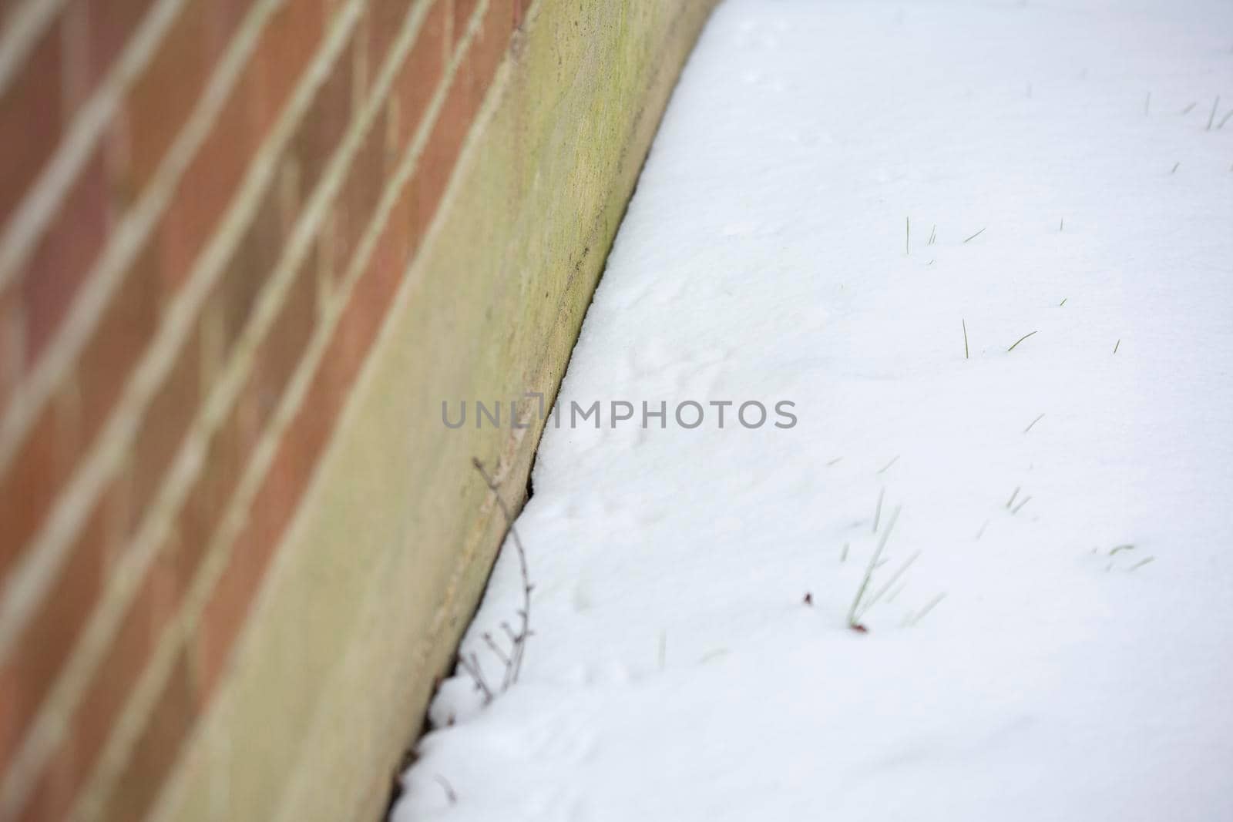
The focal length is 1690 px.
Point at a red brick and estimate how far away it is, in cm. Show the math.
Location: (65, 255)
Edge pixels: (26, 364), (102, 154)
Apparent size = √((102 − 26)² + (364 − 154)²) = 223 px
True size ≈ 13.0 cm
Distance = focal length × true size / apparent size = 1690 × 13.0 / 223 = 98.5 cm
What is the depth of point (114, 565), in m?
1.040
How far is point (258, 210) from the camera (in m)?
1.126
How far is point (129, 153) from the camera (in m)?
1.014
